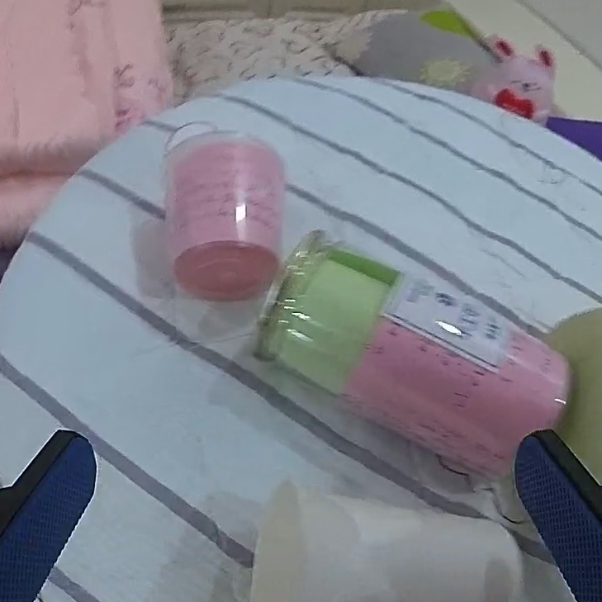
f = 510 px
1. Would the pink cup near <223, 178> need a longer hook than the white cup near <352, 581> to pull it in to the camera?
yes
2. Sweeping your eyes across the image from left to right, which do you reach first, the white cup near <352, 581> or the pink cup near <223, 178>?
the pink cup
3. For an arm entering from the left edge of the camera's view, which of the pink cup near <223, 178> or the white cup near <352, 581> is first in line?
the pink cup
